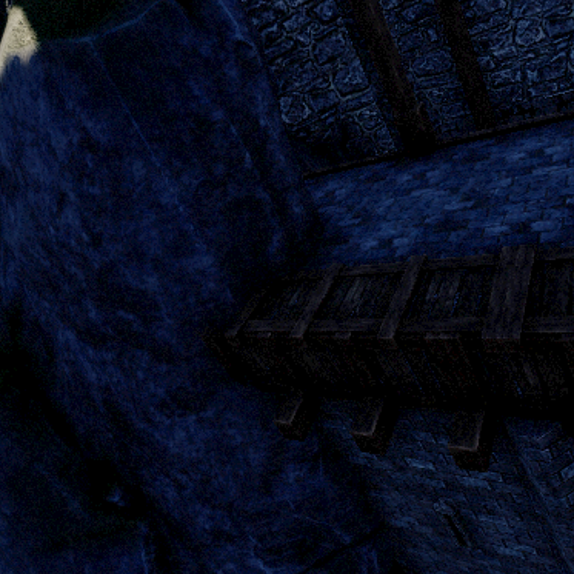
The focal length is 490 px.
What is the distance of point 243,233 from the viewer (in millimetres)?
6035

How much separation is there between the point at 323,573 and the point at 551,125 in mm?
6938

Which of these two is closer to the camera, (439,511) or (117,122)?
(117,122)

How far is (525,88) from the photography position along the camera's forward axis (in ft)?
29.0

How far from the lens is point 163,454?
706 cm

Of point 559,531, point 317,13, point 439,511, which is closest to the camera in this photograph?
point 559,531

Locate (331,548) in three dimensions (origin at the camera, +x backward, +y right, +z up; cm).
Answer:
(-754, 67, -368)

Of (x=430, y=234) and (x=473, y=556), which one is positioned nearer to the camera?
(x=430, y=234)

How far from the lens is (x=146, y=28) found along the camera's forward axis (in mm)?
5611

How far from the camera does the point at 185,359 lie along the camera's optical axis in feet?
21.4

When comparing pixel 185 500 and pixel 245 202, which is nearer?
pixel 245 202

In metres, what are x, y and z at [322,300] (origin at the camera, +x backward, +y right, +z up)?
(-5.30, 0.39, -0.11)

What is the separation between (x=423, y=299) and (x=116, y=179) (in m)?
3.91

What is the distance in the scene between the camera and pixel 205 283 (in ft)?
20.1

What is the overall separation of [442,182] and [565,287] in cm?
263

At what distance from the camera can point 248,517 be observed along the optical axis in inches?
277

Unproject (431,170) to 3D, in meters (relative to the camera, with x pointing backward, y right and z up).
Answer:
(-6.56, 2.00, 1.64)

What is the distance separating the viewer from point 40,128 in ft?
20.1

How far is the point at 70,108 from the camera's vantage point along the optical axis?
19.2 ft

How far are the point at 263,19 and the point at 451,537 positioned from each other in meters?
8.57

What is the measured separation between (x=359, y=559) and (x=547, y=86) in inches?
340

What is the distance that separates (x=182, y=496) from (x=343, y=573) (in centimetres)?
268

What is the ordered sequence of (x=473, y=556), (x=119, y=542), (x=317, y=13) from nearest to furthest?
1. (x=473, y=556)
2. (x=119, y=542)
3. (x=317, y=13)
